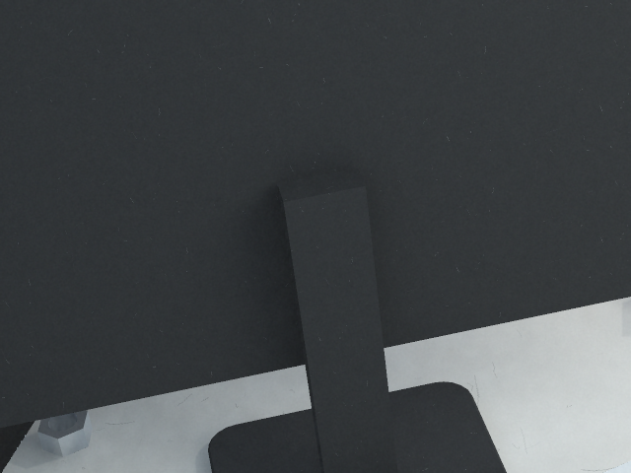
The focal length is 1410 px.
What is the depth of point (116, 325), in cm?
97.5
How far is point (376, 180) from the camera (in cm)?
95.2
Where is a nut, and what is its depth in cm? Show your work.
Pixel: (65, 433)
Endpoints: (40, 440), (91, 429)
Apparent span = sqrt((91 - 40)**2 + (440 - 429)**2) = 52 px
Real span ~ 4.2 cm
Depth = focal length * real span / apparent span = 1410 * 4.2 / 52 = 113.9 cm
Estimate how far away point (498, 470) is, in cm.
107.2
